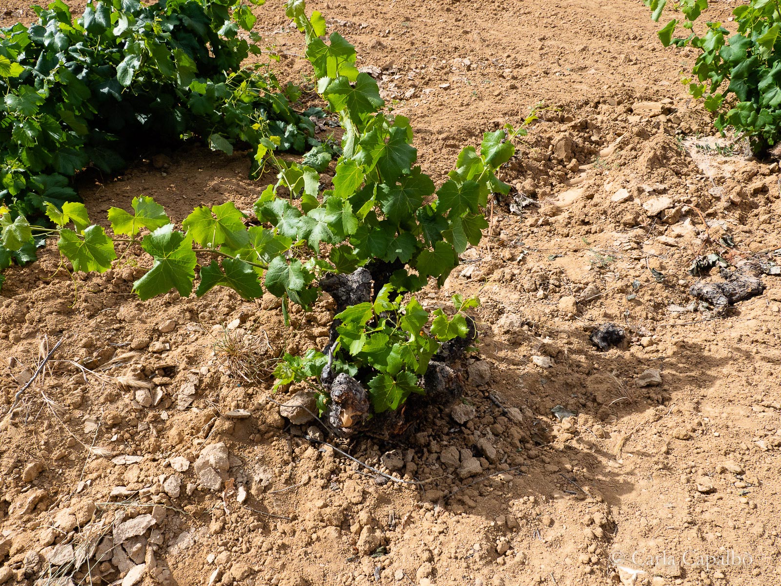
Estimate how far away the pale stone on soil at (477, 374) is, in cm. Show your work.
Endpoints: (479, 360), (479, 386)
Actual span: about 11.9 cm
Apparent span = 386 - 360 = 26 px
Focal length: about 570 px
Distance = focal length * actual span / apparent span = 570 * 11.9 / 26 = 260.9 cm
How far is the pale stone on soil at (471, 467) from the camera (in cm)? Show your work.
Endpoints: (457, 472), (480, 464)
Actual span: about 9.8 cm
Apparent span = sqrt((480 - 457)^2 + (472 - 464)^2) = 24 px
Distance = focal length * actual span / apparent span = 570 * 9.8 / 24 = 232.8 cm
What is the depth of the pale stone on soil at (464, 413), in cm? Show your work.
Endpoints: (450, 413), (475, 413)
Actual span: about 10.8 cm
Apparent span = 475 - 450 = 25 px
Distance = focal length * actual span / apparent span = 570 * 10.8 / 25 = 246.2 cm
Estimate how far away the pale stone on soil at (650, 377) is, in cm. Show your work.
Endpoints: (635, 380), (661, 378)
Actual span: about 12.0 cm
Apparent span = sqrt((661 - 635)^2 + (380 - 378)^2) = 26 px
Distance = focal length * actual span / apparent span = 570 * 12.0 / 26 = 263.1 cm
